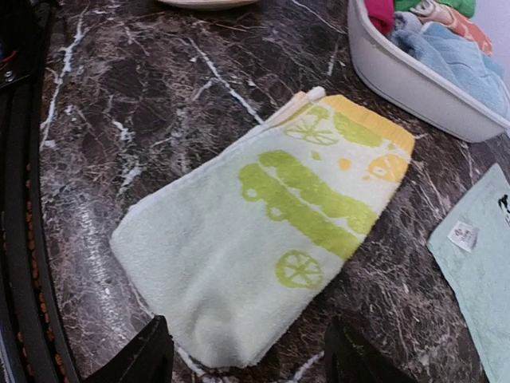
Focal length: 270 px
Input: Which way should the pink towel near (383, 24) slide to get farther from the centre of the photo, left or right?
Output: right
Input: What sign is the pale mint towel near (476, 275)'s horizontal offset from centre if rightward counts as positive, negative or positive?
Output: positive
